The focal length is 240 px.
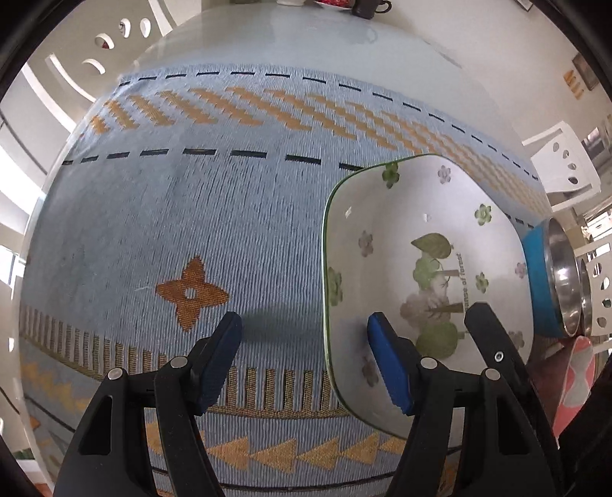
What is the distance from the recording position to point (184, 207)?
0.419 ft

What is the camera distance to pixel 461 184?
0.138 m

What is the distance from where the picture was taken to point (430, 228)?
144mm

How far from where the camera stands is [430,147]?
0.615 feet

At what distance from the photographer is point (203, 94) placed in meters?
0.162

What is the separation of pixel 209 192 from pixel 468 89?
1.511 ft

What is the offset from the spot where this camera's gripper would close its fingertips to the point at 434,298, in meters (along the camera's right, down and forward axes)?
(0.083, -0.007, 0.001)

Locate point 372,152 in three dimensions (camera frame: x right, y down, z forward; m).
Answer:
(0.054, -0.081, 0.167)

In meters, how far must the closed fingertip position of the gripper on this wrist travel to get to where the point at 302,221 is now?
0.055

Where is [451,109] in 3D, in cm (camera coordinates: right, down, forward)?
(21.0, -20.7, 23.6)

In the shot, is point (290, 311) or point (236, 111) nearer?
point (290, 311)

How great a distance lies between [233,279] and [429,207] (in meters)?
0.134

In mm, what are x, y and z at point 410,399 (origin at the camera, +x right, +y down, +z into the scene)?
(35, 47, 60)

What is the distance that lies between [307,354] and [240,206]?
3.63 inches

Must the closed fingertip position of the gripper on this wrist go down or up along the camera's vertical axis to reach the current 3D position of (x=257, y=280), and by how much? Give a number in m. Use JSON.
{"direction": "up", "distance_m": 0.022}

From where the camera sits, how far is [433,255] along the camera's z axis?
140 mm

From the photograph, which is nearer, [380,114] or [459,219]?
[459,219]

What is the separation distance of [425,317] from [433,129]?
20.1 centimetres

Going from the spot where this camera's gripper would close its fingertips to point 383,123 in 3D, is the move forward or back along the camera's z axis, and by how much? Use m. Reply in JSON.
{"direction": "forward", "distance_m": 0.054}

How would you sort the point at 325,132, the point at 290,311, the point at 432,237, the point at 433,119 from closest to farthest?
the point at 290,311, the point at 432,237, the point at 325,132, the point at 433,119

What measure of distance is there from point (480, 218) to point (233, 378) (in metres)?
0.195

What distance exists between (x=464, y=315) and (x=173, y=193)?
20.8 centimetres

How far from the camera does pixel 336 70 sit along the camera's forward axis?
0.207 meters

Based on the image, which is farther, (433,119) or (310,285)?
(433,119)

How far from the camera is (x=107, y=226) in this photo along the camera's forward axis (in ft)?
0.375

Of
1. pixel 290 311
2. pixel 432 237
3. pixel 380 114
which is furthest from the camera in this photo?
pixel 380 114

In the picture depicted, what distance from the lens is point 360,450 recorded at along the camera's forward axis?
0.101 m
